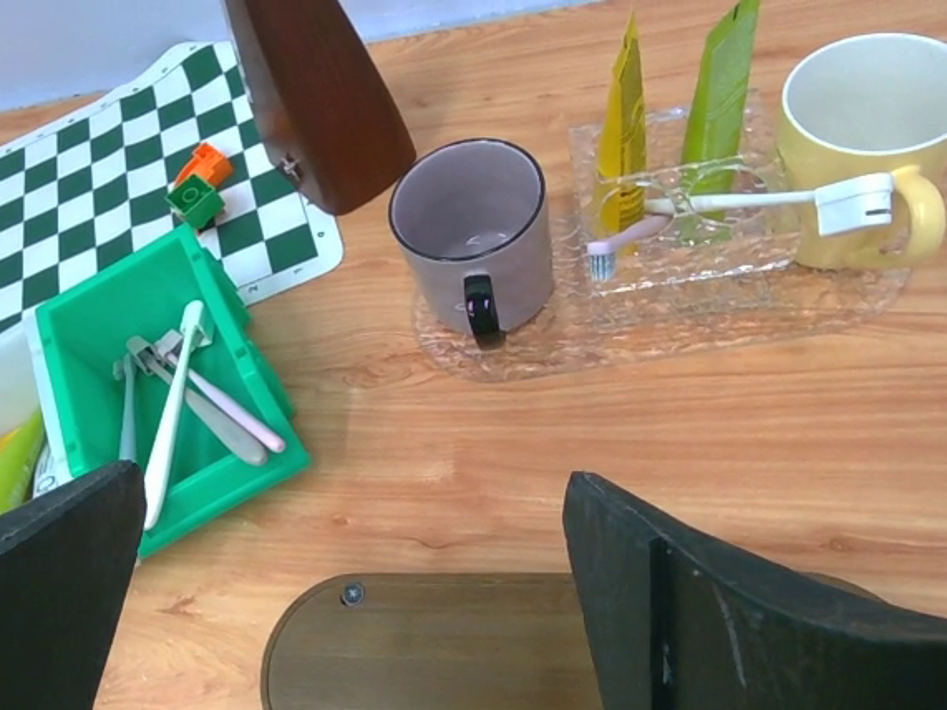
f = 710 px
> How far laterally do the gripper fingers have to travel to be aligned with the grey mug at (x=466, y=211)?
Right: 2.4 in
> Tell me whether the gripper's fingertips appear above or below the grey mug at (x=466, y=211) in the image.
Below
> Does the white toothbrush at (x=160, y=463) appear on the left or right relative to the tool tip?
Left
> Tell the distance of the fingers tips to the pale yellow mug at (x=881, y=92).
Around 15.1 in
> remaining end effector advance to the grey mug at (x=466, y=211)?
Around 11.9 in
